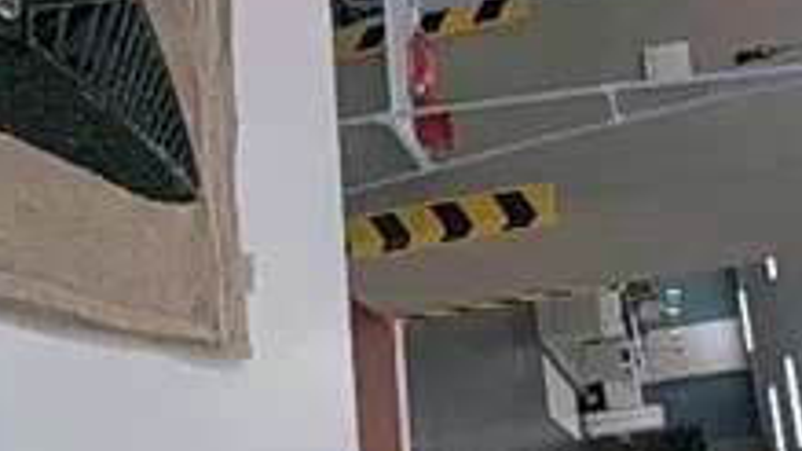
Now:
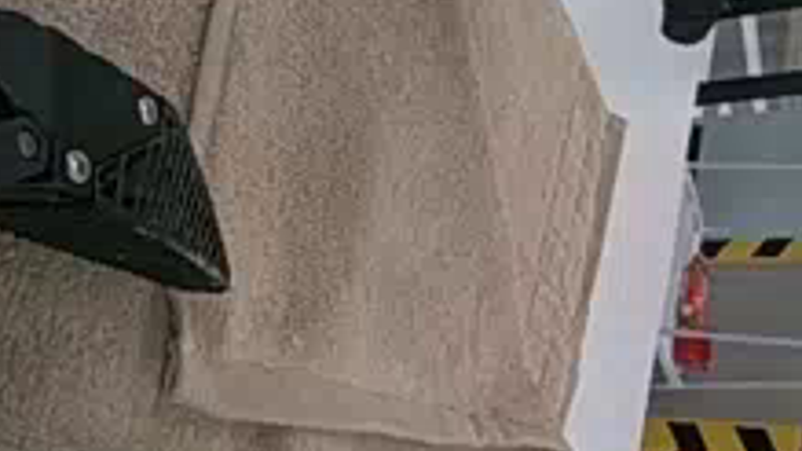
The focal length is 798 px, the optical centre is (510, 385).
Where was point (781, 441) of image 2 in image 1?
[537, 199]
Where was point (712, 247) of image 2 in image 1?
[432, 20]
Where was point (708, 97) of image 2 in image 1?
out of view
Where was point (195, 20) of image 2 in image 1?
out of view
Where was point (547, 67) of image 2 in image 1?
out of view
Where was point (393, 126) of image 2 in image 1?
out of view
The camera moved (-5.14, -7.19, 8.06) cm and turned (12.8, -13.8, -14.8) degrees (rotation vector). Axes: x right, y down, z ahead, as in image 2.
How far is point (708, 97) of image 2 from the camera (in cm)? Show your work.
Match in image 1: out of view, so can't triangulate
Estimated depth ≈ 215.6 cm
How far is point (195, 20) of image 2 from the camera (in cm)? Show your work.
Match in image 1: out of view, so can't triangulate
Estimated depth ≈ 21.0 cm
